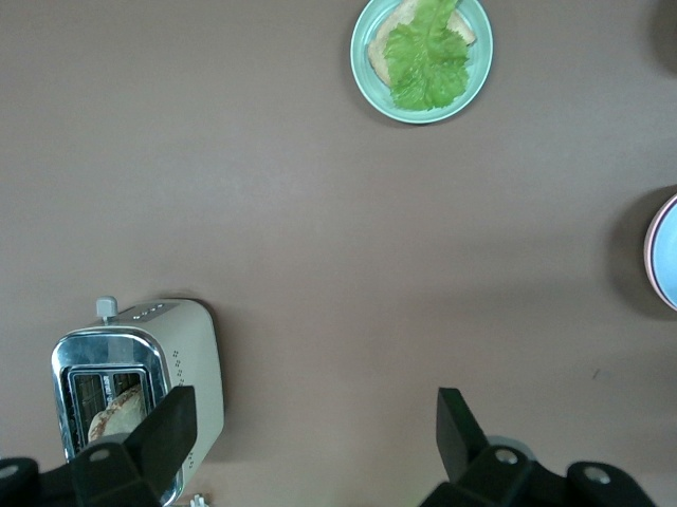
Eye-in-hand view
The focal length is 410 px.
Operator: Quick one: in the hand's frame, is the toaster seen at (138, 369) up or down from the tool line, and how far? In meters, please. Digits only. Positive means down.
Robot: 0.102
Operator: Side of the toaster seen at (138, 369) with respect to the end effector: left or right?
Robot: left
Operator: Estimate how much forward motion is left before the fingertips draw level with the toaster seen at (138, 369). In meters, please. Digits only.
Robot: 0.324
